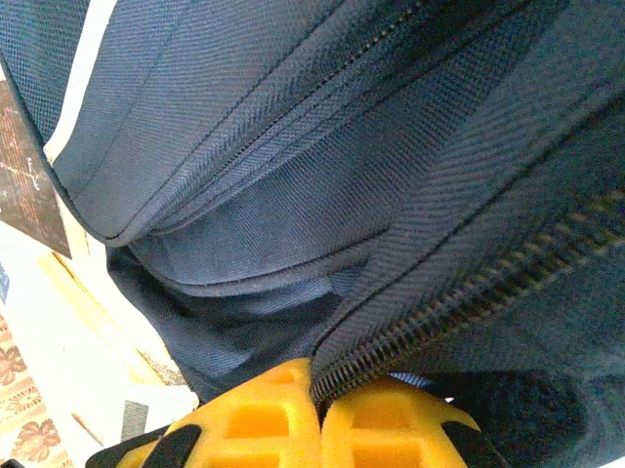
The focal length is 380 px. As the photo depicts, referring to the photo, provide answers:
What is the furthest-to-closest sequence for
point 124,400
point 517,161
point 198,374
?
point 124,400
point 198,374
point 517,161

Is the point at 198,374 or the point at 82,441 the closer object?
the point at 198,374

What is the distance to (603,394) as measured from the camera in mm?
65

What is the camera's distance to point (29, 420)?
64.4cm

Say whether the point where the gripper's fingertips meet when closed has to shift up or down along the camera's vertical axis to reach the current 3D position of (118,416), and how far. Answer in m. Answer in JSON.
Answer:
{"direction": "down", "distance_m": 0.101}

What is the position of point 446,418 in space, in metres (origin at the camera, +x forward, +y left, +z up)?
(0.063, -0.022, -0.031)

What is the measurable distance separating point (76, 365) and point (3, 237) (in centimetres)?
19.8

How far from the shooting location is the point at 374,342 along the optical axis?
0.062 meters

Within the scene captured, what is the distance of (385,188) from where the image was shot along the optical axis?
87mm

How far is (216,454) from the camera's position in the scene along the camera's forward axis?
5.7 cm

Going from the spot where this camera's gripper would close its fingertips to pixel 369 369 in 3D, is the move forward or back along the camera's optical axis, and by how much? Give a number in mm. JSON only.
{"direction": "back", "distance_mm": 29}

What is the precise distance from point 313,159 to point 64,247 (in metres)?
0.318

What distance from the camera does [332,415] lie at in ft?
0.215

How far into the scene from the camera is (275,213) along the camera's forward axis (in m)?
0.107

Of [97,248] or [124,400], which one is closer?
[124,400]

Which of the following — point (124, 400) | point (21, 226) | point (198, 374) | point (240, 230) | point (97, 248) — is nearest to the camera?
point (240, 230)

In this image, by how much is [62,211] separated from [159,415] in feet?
0.593

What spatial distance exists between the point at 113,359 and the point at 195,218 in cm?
30.6

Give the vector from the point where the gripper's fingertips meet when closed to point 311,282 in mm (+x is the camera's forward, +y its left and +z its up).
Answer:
(20, 2, 21)

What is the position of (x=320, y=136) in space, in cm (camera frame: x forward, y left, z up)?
(9.0, -0.1, 2.3)

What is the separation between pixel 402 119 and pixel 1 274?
0.653 metres

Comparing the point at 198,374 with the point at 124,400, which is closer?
the point at 198,374

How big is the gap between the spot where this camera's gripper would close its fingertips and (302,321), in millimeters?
29

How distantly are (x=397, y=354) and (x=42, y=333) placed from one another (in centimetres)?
59.1

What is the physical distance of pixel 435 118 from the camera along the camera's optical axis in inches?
3.09

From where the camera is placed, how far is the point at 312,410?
6.7cm

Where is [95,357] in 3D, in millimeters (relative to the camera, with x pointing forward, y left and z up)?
(396, 231, -130)
